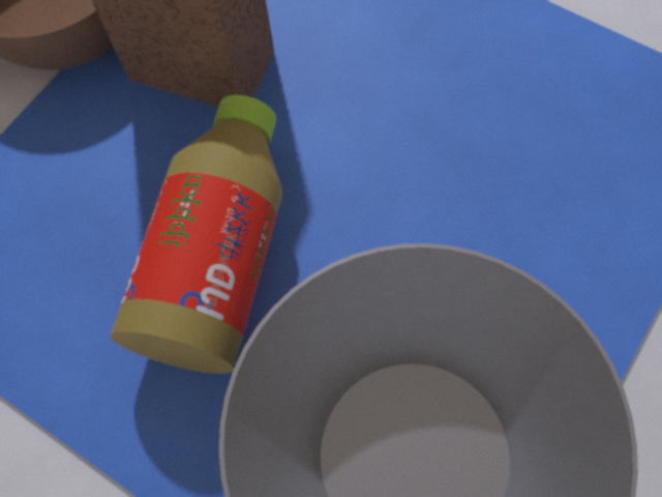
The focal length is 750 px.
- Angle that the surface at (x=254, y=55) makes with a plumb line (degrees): 0 degrees
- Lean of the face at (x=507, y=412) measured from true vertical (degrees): 33 degrees
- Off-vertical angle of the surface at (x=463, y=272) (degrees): 25 degrees
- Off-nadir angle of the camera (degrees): 23 degrees
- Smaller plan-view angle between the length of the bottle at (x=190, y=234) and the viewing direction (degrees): 18 degrees
